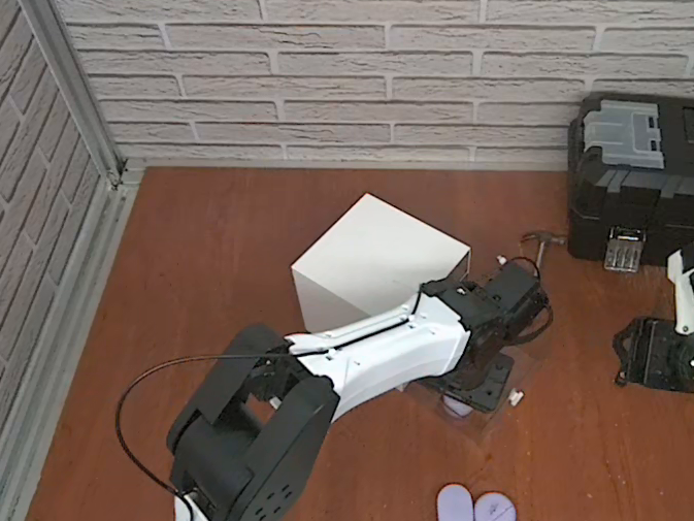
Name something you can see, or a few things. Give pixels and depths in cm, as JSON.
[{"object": "black plastic toolbox", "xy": [660, 180], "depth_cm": 98.1}]
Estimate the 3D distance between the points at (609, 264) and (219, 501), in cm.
69.7
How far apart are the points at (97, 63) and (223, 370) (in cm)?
76.4
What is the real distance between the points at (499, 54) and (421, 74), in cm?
12.2
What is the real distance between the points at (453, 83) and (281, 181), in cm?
31.7
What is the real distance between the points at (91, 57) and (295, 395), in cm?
80.4
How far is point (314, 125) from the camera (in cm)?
120.2
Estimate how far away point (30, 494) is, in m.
0.90
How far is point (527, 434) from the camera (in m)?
0.94
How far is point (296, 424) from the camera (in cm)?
50.9
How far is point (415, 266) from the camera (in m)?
0.93
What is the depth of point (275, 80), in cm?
113.5
